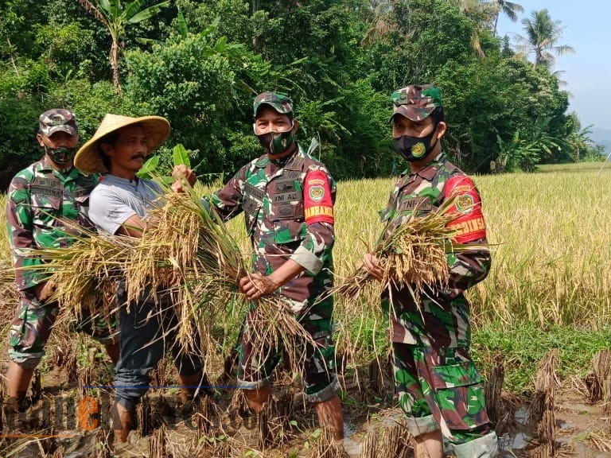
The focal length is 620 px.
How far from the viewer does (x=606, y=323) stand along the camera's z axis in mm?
4615

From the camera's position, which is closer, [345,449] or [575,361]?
[345,449]

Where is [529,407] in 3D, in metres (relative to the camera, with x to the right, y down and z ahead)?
(1.26, 1.00, 3.45)

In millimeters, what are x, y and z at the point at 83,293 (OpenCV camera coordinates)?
(-953, 278, 2691)

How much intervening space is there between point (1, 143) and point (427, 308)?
1369 cm

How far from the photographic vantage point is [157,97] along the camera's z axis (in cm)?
1508

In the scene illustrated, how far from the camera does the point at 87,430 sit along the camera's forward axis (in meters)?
3.23

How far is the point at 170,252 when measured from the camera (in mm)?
2518

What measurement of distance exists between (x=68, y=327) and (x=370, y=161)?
2298cm

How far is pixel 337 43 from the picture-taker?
21.8 metres

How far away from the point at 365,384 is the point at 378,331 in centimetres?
44

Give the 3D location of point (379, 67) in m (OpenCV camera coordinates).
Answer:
(3.79, -8.18, 31.33)

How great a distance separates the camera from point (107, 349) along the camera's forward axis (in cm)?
369

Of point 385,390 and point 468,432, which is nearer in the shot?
point 468,432

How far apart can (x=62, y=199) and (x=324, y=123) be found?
60.5 ft

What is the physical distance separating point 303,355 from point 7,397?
1793 mm

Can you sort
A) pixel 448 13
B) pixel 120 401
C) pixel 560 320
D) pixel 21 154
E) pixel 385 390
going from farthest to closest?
pixel 448 13, pixel 21 154, pixel 560 320, pixel 385 390, pixel 120 401

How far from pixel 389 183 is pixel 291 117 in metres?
13.8

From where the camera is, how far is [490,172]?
106ft

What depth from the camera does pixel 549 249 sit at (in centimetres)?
527

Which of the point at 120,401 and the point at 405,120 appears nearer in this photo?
the point at 405,120

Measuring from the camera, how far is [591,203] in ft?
32.1

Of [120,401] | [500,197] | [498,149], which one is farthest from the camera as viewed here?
[498,149]
